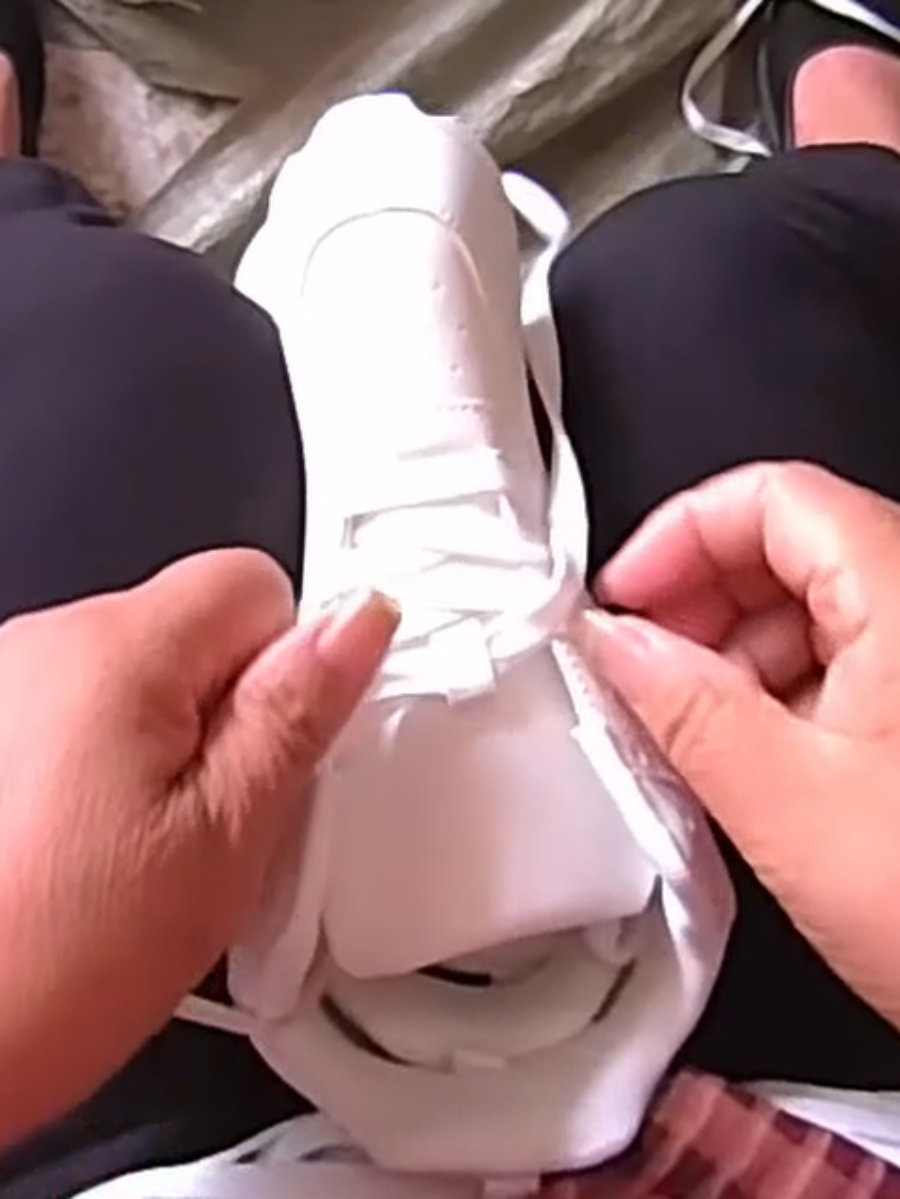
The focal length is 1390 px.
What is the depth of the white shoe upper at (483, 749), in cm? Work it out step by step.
Edge pixels: (456, 120), (442, 1175)
True size ~ 24.2 cm
Apparent size = sqrt((456 - 442)**2 + (1175 - 120)**2) = 1055 px
Depth = focal length * true size / apparent size = 1390 * 24.2 / 1055 = 31.9 cm
